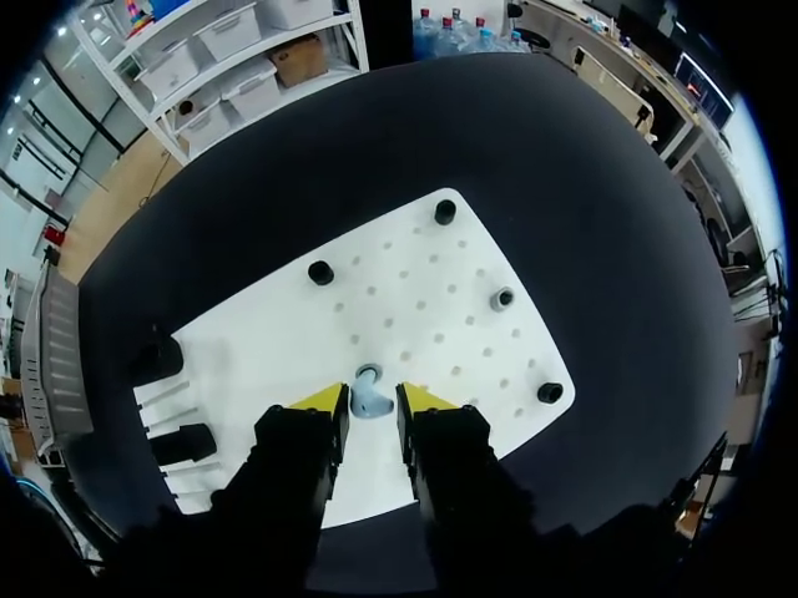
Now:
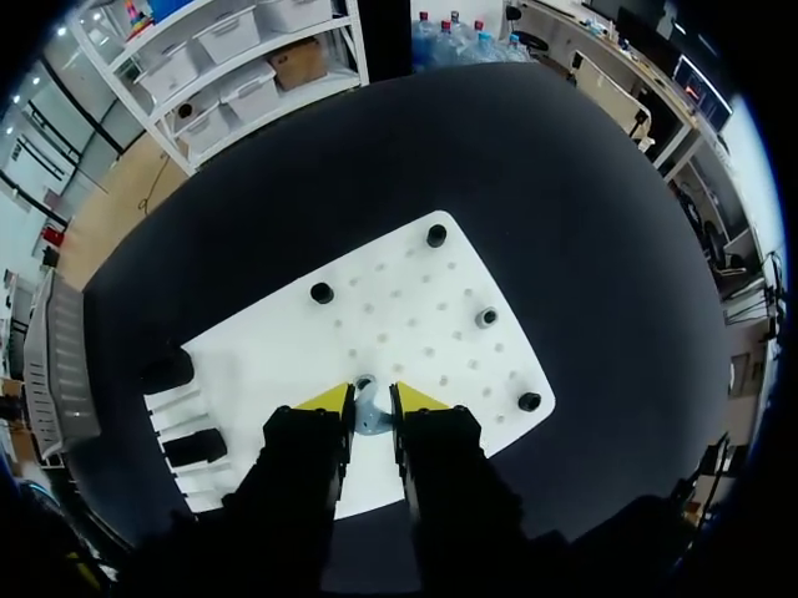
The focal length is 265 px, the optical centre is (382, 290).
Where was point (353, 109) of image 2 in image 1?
[353, 92]
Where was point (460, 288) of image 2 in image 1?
[472, 268]
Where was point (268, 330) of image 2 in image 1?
[262, 316]
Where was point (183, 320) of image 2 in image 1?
[176, 310]
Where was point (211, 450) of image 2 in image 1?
[199, 447]
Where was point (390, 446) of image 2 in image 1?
[397, 444]
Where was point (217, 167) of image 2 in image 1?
[215, 153]
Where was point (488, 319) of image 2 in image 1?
[504, 300]
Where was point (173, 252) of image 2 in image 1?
[168, 239]
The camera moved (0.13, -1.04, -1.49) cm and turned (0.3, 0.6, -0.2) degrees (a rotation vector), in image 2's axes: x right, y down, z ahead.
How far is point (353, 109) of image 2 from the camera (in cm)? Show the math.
Match in image 1: (353, 92)
Lens distortion: too large to triangulate
Estimated depth ≈ 22.1 cm
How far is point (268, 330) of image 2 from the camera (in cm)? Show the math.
Match in image 1: (262, 316)
Lens distortion: too large to triangulate
Estimated depth ≈ 15.9 cm
